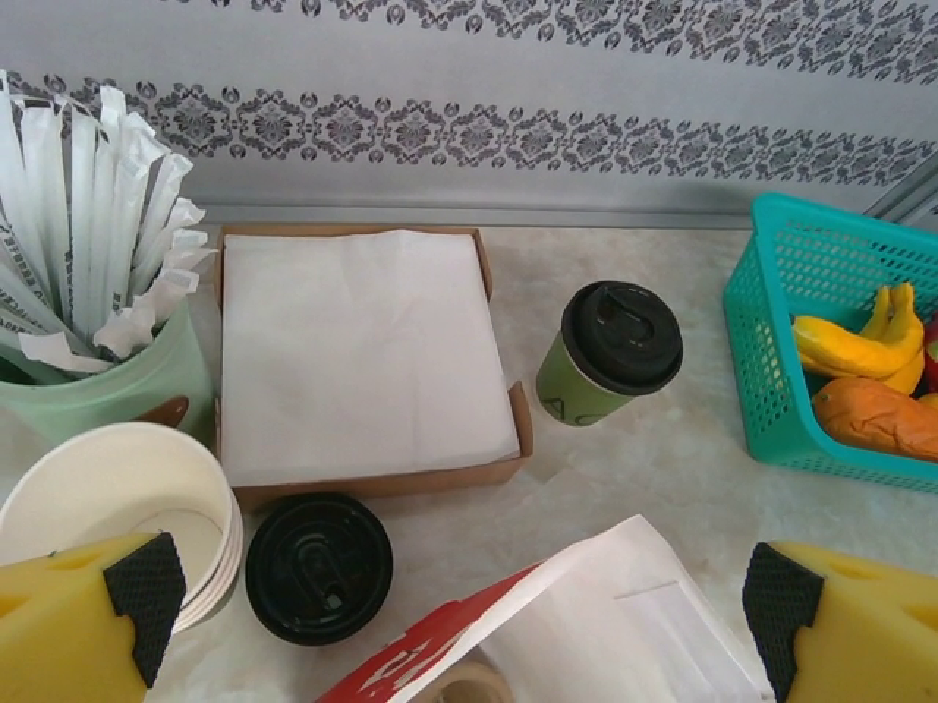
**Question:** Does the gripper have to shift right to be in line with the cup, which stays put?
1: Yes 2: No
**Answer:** 1

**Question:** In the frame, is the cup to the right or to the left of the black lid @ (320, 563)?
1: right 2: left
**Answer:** 1

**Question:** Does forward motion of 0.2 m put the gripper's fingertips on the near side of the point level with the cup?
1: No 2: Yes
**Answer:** 2

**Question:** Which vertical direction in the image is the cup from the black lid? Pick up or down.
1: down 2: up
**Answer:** 2

